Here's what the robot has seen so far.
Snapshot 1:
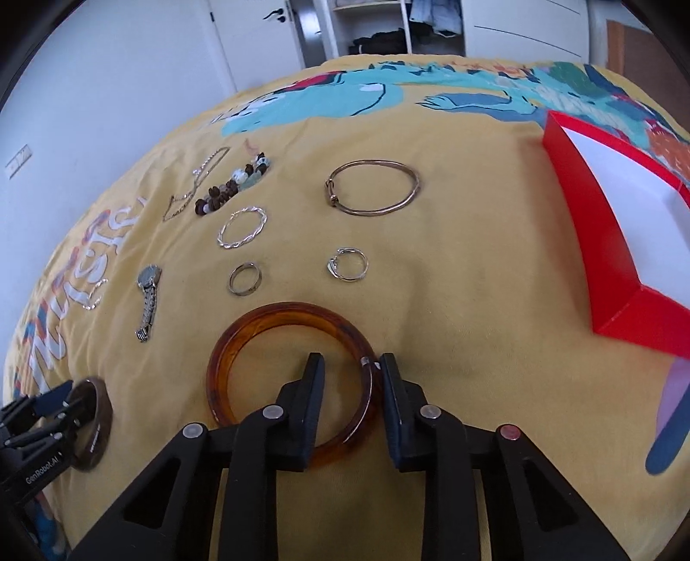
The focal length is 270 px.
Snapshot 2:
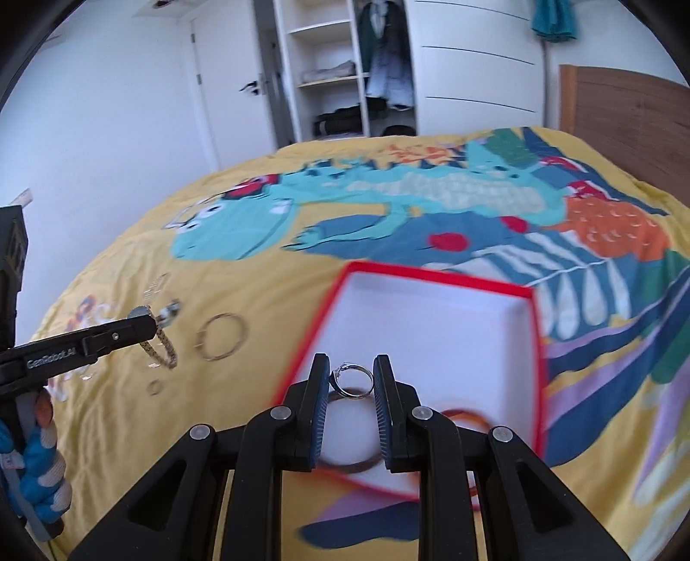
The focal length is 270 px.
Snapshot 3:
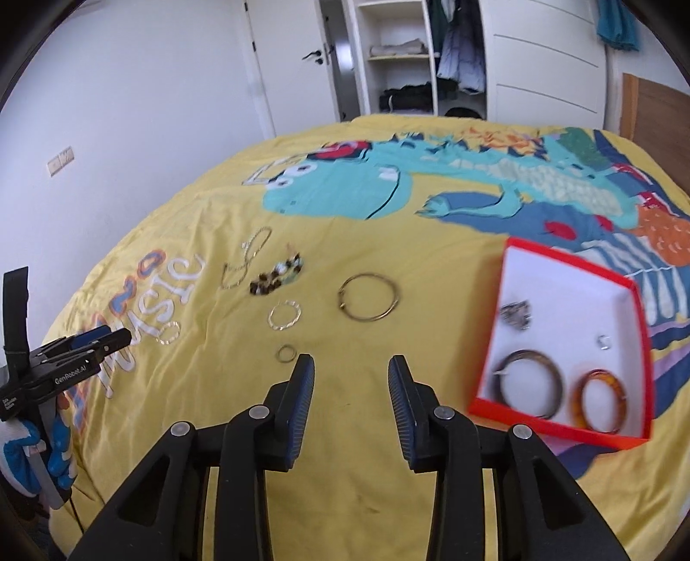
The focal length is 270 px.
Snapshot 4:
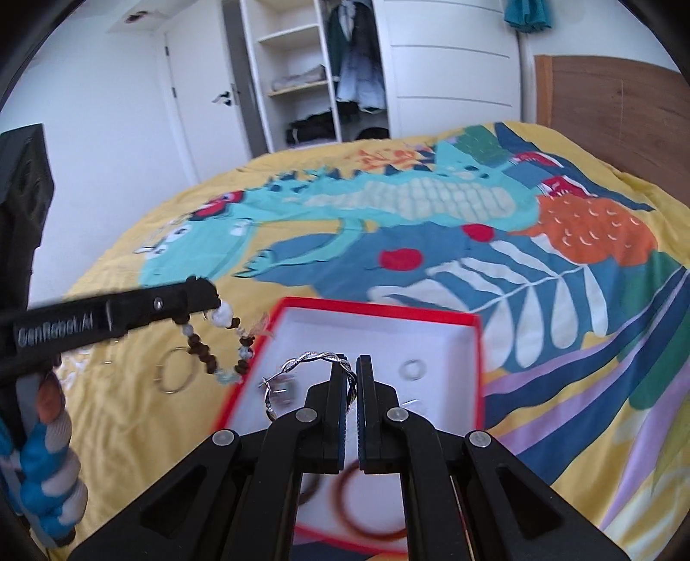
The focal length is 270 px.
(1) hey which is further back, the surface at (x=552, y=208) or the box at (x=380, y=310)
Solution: the surface at (x=552, y=208)
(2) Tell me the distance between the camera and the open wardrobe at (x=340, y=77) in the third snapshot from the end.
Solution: 111 cm
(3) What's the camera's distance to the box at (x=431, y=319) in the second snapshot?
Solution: 27 cm
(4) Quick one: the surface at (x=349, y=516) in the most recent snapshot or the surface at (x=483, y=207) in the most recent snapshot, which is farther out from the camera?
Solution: the surface at (x=483, y=207) in the most recent snapshot
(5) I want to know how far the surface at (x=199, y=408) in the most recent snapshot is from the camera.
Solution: 23 cm
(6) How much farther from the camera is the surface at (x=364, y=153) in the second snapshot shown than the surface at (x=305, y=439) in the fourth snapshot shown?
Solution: 74 cm
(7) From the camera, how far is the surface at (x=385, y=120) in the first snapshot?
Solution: 24 cm
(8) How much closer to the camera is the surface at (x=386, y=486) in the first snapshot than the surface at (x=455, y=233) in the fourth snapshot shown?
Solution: 30 cm
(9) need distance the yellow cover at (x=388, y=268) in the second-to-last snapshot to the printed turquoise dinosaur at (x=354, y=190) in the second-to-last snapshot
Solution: 24 cm
